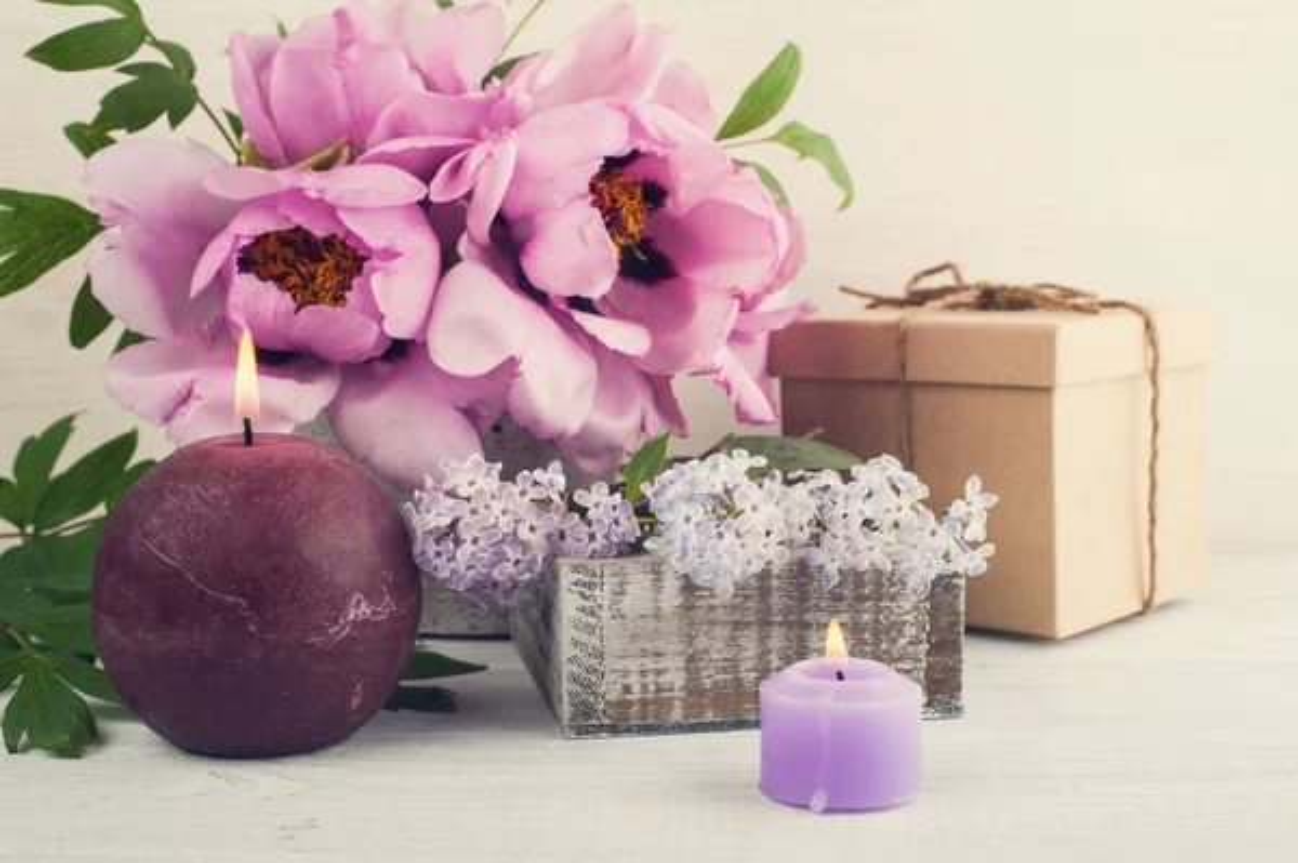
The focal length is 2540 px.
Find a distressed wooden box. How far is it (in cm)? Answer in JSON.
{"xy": [719, 643], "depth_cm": 72.2}
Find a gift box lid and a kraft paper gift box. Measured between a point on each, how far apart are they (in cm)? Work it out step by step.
Gift box lid: at (987, 347), depth ~ 83.4 cm
Kraft paper gift box: at (1030, 444), depth ~ 83.0 cm
Difference in the image plane ~ 3.5 cm
Depth difference = 83.4 - 83.0 = 0.4 cm
Straight-line distance = sqrt(difference in the image plane**2 + depth difference**2) = sqrt(3.5**2 + 0.4**2) = 3.5 cm
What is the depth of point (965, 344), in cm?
84.0
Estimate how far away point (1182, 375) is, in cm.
89.7
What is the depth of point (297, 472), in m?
0.691
